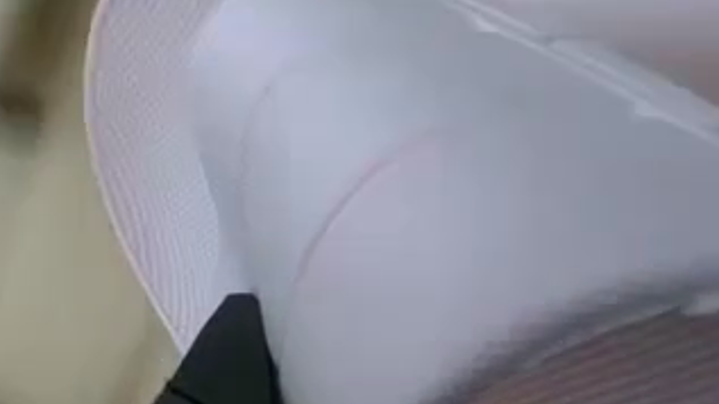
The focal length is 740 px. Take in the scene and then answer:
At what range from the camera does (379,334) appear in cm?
7.9

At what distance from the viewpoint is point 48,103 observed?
1.102 ft

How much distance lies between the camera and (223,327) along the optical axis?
92 millimetres

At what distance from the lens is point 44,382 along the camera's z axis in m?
0.324

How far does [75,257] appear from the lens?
0.326 meters

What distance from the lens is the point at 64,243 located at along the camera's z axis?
1.077 ft

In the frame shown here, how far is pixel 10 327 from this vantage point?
332mm

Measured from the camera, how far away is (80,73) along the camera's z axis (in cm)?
33.3

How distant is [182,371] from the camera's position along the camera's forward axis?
0.259 ft
